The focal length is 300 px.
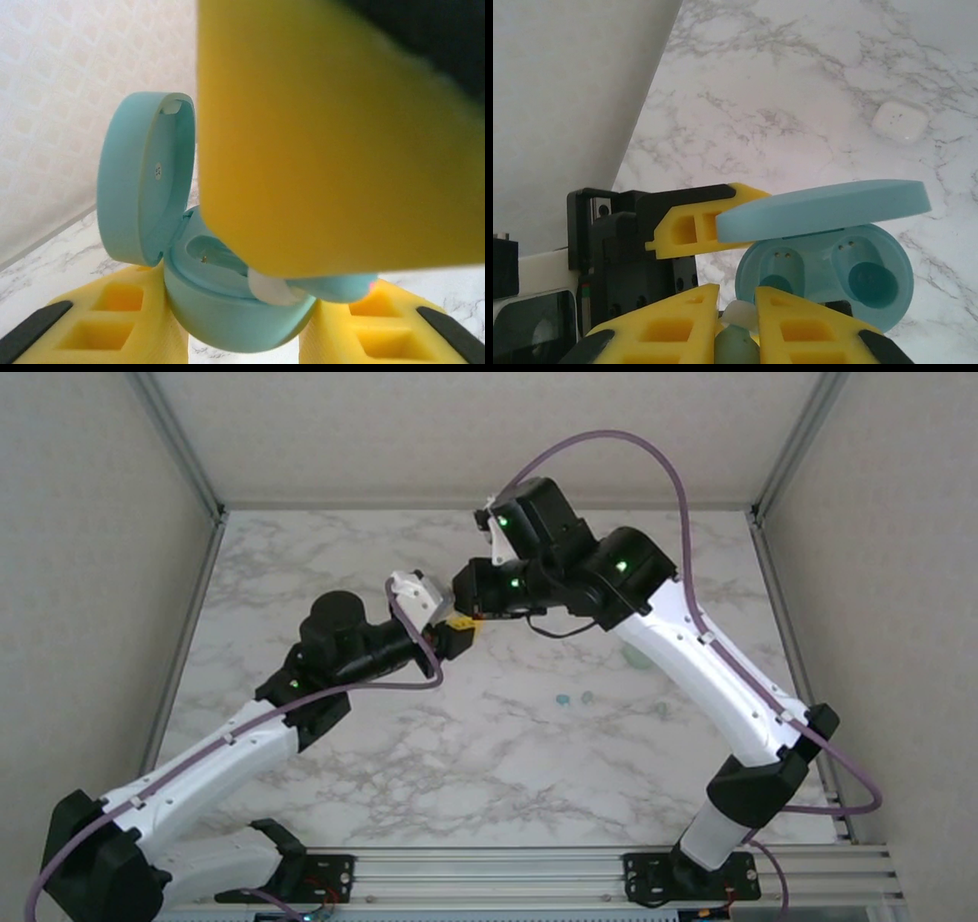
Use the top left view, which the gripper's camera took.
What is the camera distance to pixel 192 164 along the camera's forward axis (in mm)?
102

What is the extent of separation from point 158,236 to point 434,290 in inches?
18.18

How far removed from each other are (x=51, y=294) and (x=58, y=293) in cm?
1.0

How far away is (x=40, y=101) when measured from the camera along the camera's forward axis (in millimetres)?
475

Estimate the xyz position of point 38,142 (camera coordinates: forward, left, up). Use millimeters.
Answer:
(492, 340, 65)

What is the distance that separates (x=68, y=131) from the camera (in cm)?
52.7

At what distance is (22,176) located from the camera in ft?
1.60

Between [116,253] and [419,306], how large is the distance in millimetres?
63

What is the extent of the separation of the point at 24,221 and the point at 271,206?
619 millimetres

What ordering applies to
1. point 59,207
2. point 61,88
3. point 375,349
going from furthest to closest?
point 59,207 → point 61,88 → point 375,349

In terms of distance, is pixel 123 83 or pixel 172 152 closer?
pixel 172 152

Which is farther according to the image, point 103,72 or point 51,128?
point 103,72

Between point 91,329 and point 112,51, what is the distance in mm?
603

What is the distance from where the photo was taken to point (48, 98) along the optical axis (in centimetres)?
48.2

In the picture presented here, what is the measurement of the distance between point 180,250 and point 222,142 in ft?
0.14

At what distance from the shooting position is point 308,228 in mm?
33

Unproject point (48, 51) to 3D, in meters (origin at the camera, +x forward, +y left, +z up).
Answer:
(0.461, 0.304, 0.204)

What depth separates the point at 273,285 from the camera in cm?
5.0

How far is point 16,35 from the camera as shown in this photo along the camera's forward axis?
42.3cm

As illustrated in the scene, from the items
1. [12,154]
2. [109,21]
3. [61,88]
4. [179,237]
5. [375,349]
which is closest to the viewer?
[375,349]

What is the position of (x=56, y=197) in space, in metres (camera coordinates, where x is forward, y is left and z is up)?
(0.549, 0.346, -0.029)

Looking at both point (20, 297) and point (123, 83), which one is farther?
point (123, 83)

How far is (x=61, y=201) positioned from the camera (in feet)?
1.83
